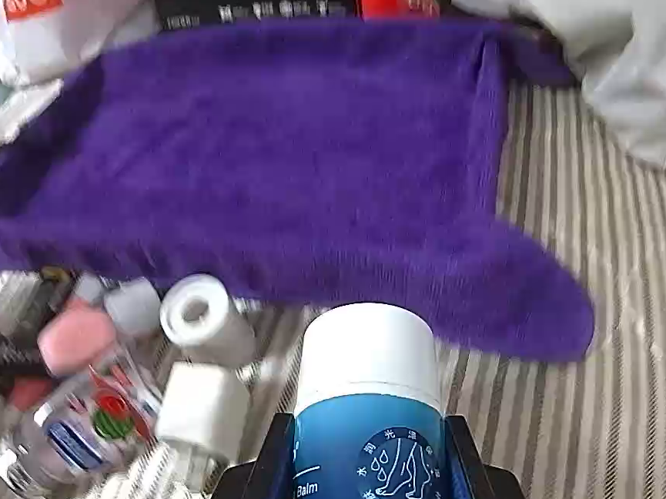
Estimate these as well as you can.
With respect to the tape roll at (x=203, y=323), the purple towel at (x=322, y=159) is positioned to the right in the frame.
depth from camera, the purple towel at (x=322, y=159) vs the tape roll at (x=203, y=323): farther
The vertical direction in the picture that takes the purple towel at (x=322, y=159) to the tape roll at (x=203, y=323) is down.
